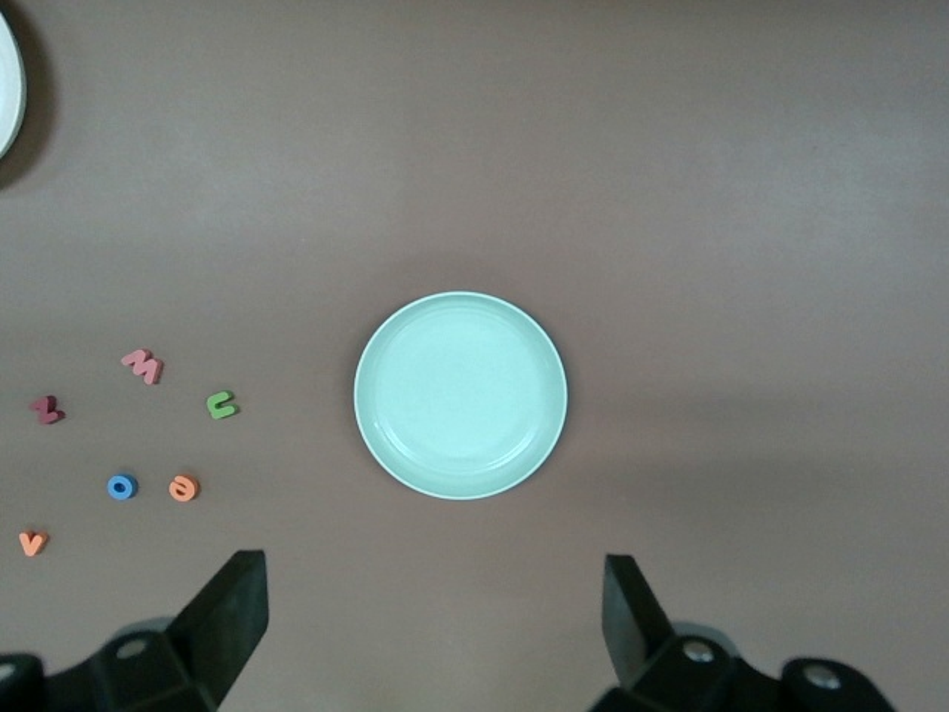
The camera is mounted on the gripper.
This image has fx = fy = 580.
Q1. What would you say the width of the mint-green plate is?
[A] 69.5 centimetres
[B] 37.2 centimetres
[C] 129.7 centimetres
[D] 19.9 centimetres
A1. D

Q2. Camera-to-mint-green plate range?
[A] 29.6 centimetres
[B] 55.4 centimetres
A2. B

